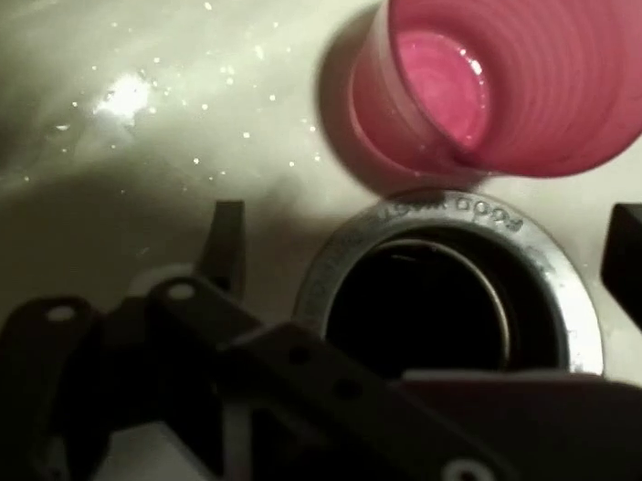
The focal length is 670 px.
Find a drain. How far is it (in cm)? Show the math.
Location: (441, 287)
Edge pixels: (302, 287), (580, 280)
Size in the image = √((580 − 302)² + (287 − 280)²) = 278 px
True size ≈ 10.0 cm
Depth = focal length × true size / size in the image = 670 × 10.0 / 278 = 24.1 cm
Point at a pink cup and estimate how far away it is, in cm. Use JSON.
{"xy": [514, 62], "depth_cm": 23.8}
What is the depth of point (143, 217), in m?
0.22
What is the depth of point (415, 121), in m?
0.17
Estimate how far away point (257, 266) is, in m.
0.23
